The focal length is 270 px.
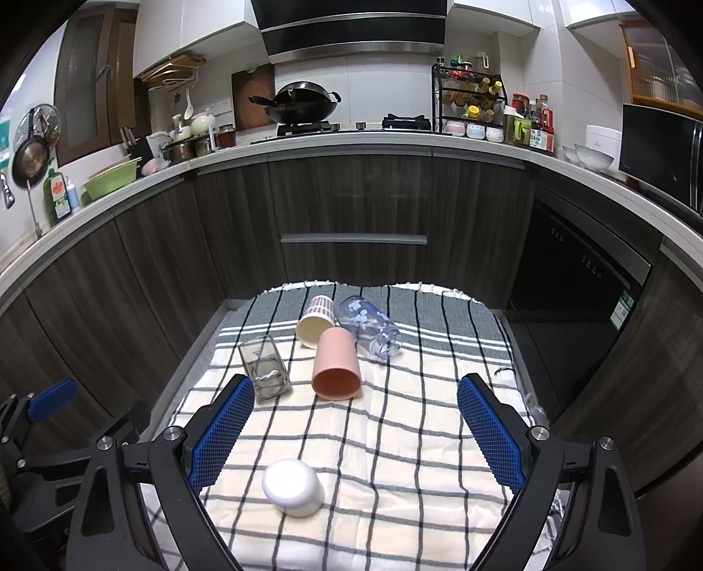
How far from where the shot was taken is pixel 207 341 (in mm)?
1162

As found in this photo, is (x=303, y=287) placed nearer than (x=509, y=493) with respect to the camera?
No

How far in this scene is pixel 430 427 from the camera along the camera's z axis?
0.35m

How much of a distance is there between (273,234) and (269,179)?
0.771 feet

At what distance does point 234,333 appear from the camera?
527 mm

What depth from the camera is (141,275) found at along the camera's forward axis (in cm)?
72.6

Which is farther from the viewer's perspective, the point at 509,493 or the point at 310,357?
the point at 310,357

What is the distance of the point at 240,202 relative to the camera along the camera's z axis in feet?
3.21

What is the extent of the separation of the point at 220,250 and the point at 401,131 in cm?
91.9

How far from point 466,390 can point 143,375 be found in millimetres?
1049

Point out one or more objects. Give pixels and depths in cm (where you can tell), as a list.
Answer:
- striped paper cup (315, 320): 46.1 cm
- cloth-covered table (439, 307): 56.8 cm
- wok (303, 105): 87.3 cm
- clear patterned glass (367, 327)
- pink cup (335, 371)
- square clear glass (264, 368)

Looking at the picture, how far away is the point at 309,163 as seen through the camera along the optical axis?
2.848ft

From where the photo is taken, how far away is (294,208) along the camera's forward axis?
985mm

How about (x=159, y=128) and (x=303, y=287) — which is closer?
(x=303, y=287)

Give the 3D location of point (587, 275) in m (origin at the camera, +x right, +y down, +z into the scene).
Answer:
(0.611, -0.071, 0.521)

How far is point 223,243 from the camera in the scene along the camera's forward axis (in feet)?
3.64

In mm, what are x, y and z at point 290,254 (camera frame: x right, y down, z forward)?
(-274, -201, 1107)

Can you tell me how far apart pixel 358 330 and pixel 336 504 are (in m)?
0.28
